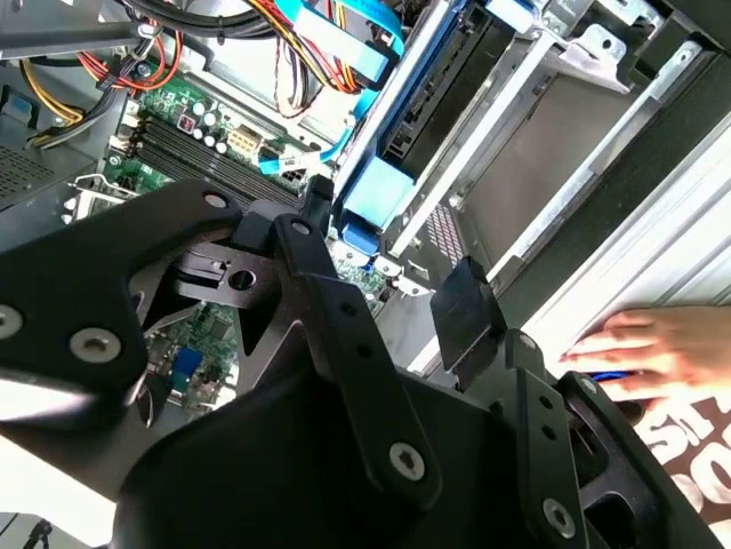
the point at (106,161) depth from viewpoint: 336 millimeters
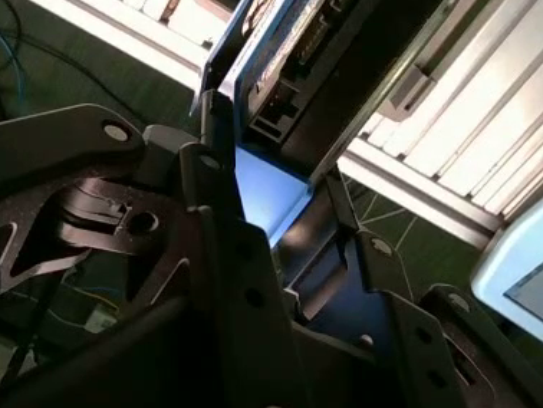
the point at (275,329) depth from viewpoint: 82 millimeters
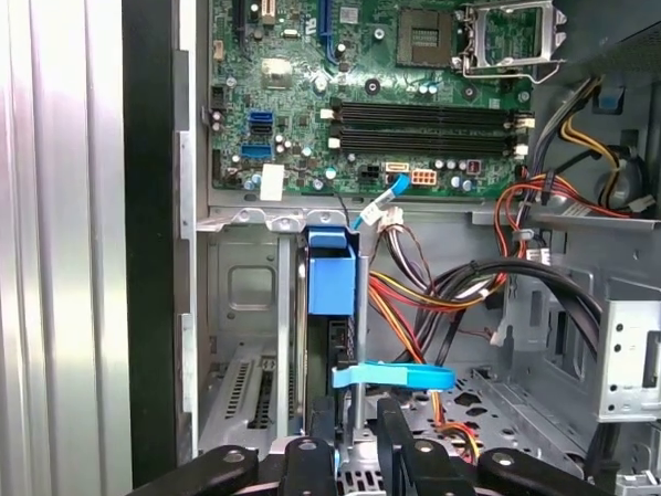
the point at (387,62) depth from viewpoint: 330 millimeters
